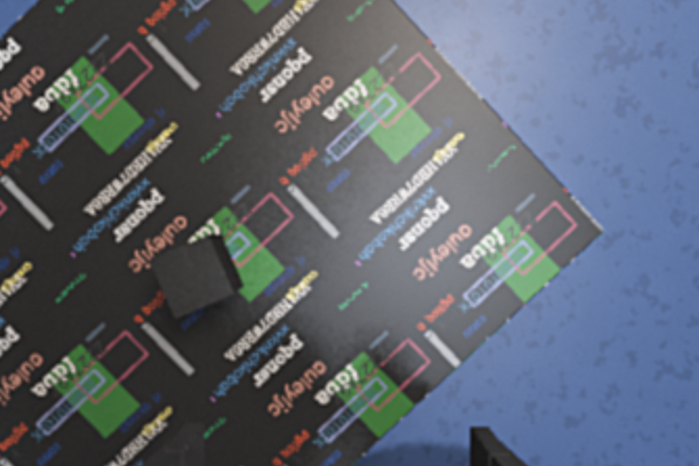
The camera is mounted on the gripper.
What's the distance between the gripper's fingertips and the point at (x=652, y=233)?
0.195 m.
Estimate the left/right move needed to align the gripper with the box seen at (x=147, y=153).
0.067 m left.
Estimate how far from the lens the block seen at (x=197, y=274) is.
0.176 m.
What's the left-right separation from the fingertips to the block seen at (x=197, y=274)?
0.045 m left.
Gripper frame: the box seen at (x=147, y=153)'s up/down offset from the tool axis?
0.090 m up.
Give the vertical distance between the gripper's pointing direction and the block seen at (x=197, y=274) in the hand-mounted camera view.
0.049 m up.
